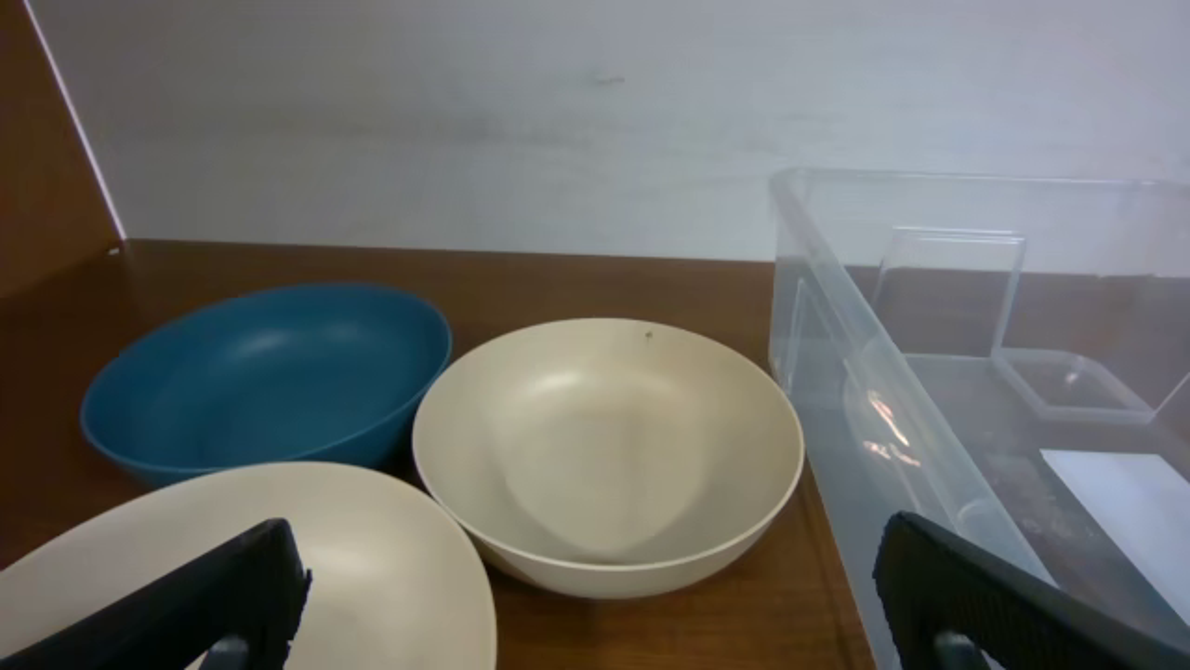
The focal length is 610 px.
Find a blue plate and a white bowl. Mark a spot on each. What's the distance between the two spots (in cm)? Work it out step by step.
Blue plate: at (287, 375), depth ≈ 42.6 cm
White bowl: at (608, 449), depth ≈ 36.3 cm
Offset in the image plane ≈ 23.1 cm
Depth offset = 42.6 − 36.3 = 6.3 cm
Straight-line distance = √(offset in the image plane² + depth offset²) = √(23.1² + 6.3²) = 23.9 cm
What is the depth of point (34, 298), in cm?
53.4
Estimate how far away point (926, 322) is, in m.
0.416
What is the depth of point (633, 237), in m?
0.616
